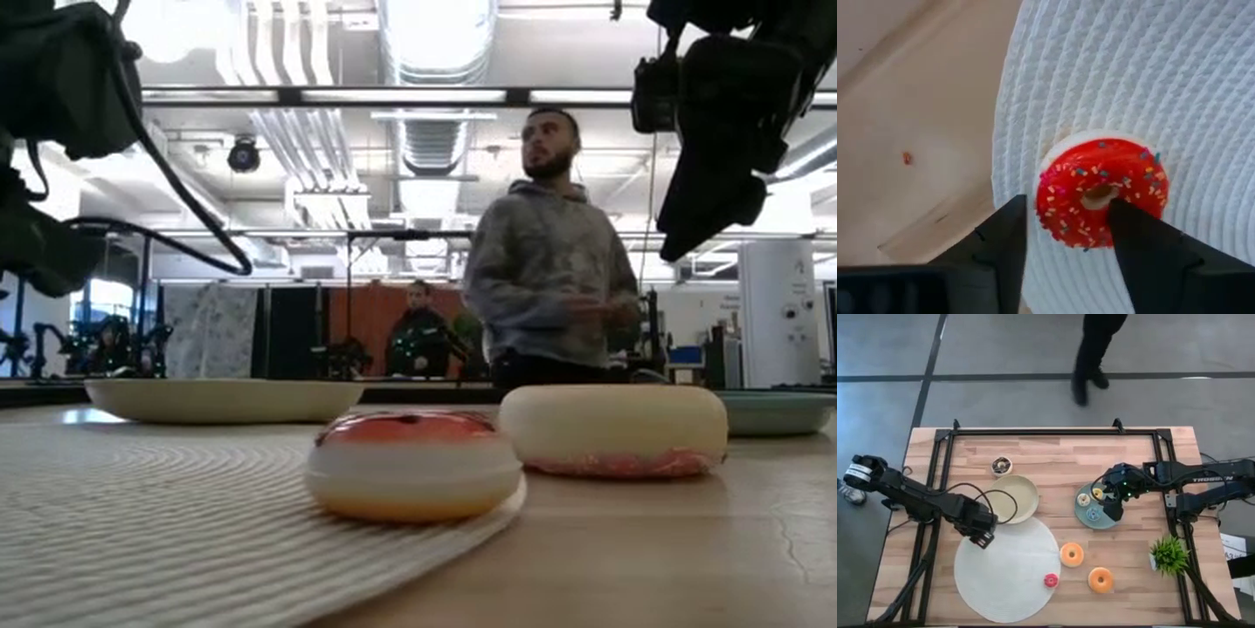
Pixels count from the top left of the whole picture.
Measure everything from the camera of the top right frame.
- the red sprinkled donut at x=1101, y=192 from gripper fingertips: 0.7 in
